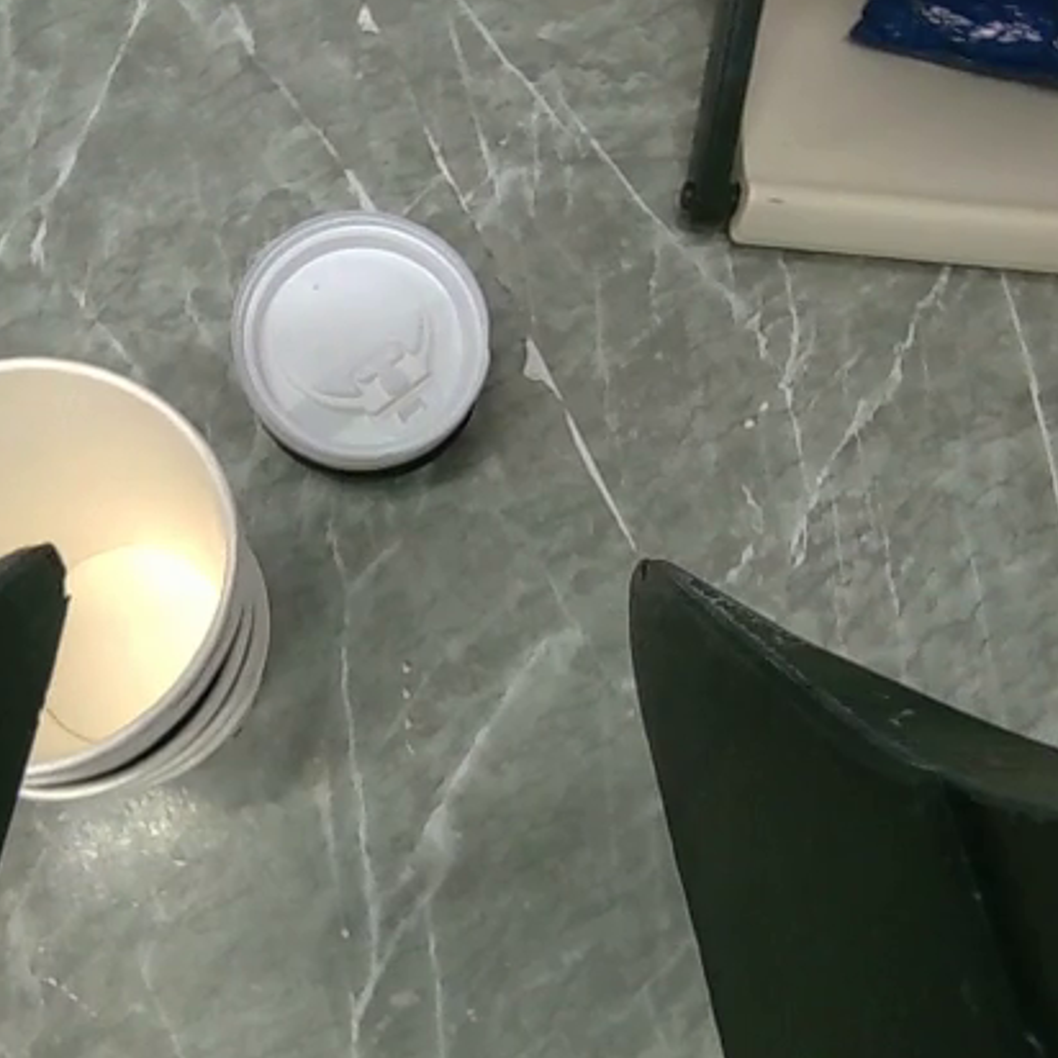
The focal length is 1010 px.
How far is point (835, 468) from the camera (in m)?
0.410
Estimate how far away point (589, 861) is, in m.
0.359
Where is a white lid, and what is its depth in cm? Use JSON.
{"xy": [360, 329], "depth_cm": 37.3}
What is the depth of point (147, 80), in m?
0.469
